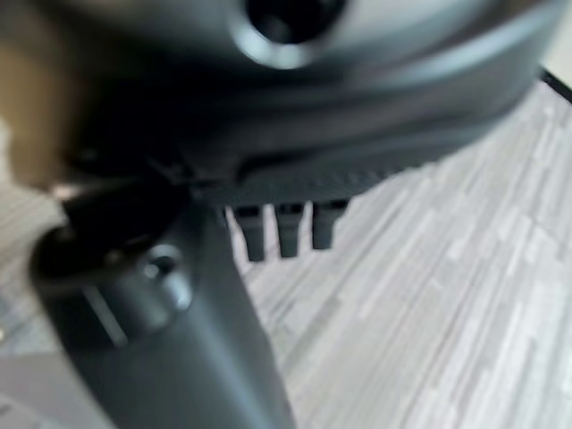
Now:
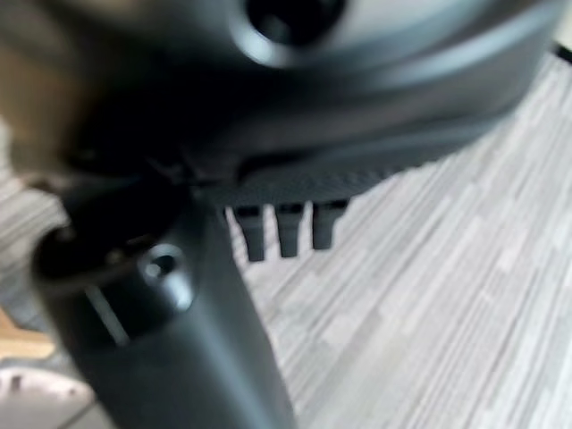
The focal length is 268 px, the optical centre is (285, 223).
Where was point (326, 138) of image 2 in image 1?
on the gripper
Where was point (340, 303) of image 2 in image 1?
[300, 289]
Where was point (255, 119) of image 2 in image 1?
on the gripper
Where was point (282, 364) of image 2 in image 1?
hidden
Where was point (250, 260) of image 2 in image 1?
on the gripper
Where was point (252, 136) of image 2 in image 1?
on the gripper
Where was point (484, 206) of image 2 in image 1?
[439, 200]
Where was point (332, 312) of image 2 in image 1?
[292, 298]
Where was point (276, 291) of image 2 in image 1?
hidden
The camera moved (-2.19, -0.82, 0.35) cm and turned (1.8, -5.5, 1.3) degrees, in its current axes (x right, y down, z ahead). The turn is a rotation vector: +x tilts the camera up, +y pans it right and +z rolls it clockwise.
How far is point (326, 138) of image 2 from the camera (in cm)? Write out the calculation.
Same point in image 1: it moves with the camera, so can't triangulate
Depth ~ 5.4 cm
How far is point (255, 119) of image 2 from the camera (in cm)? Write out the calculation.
Same point in image 1: it moves with the camera, so can't triangulate
Depth ~ 5.0 cm
